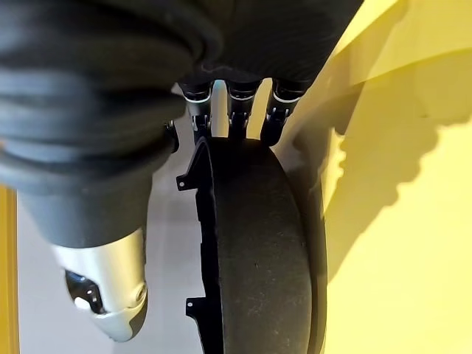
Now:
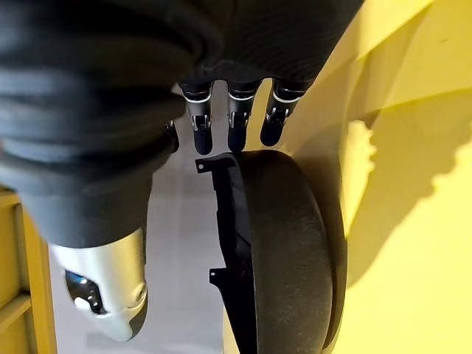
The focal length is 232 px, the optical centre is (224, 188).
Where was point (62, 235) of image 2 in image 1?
on the gripper
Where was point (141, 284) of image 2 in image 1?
on the gripper
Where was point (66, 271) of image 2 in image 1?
on the gripper
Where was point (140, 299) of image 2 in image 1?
on the gripper
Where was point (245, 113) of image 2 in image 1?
on the gripper
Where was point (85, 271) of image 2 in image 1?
on the gripper
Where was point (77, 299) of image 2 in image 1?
on the gripper
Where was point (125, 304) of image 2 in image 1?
on the gripper
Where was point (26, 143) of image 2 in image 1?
on the gripper
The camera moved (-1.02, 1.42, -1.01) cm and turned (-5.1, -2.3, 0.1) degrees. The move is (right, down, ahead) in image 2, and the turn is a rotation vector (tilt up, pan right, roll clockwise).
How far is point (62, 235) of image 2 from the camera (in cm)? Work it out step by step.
Same point in image 1: it moves with the camera, so can't triangulate
Estimated depth ≈ 6.4 cm
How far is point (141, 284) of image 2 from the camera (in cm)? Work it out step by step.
Same point in image 1: it moves with the camera, so can't triangulate
Estimated depth ≈ 8.9 cm
